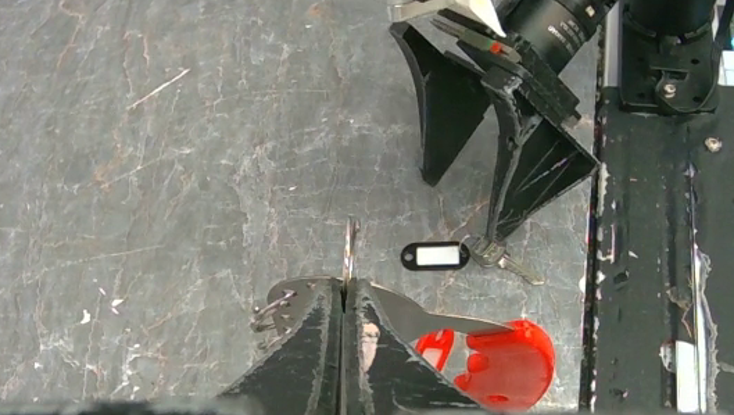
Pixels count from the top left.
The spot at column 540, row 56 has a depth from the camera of 34.6 cm.
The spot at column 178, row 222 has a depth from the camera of 47.5 cm.
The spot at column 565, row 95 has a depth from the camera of 35.7 cm.
